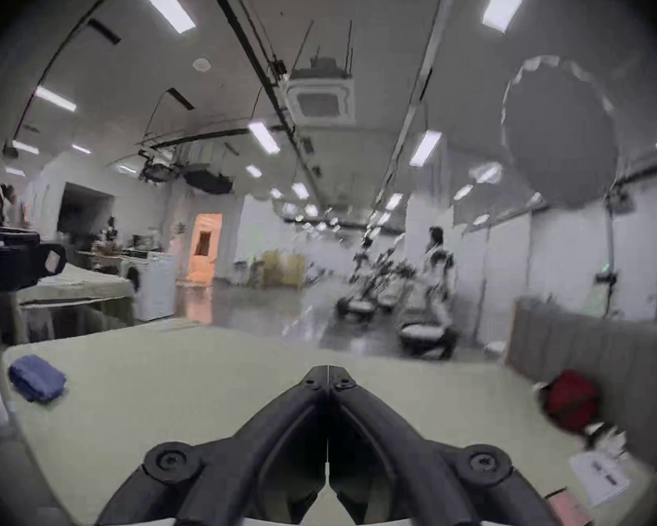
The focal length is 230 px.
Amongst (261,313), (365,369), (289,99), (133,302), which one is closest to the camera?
(365,369)

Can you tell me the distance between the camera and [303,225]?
760.6 centimetres

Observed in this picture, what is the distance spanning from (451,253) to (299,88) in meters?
2.97

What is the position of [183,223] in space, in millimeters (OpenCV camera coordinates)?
(-5161, -1471, 7012)

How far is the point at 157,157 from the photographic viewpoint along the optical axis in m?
5.36

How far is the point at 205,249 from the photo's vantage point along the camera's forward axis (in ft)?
23.72

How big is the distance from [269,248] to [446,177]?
6.14 meters

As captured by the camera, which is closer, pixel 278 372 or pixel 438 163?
pixel 278 372

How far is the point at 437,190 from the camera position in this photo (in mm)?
5770

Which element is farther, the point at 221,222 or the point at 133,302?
the point at 221,222

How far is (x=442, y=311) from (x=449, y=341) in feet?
1.22

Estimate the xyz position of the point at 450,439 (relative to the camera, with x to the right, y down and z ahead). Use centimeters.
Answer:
(32.6, 46.5, 42.1)

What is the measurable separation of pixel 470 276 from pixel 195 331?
12.874ft

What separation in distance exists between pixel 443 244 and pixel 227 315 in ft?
11.64

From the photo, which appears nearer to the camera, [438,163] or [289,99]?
[289,99]

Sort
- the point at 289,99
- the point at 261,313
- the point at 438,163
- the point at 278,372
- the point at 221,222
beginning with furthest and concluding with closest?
the point at 221,222 → the point at 438,163 → the point at 261,313 → the point at 289,99 → the point at 278,372

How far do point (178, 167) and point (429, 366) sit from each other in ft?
26.91

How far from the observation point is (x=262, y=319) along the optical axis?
3.77 metres

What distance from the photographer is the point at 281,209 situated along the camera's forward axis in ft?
25.33

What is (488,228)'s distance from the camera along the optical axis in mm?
2944

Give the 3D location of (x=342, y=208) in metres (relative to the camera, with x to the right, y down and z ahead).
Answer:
(0.474, -1.819, 7.473)

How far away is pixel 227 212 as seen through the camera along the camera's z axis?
7182 millimetres

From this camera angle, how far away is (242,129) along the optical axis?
4.38m
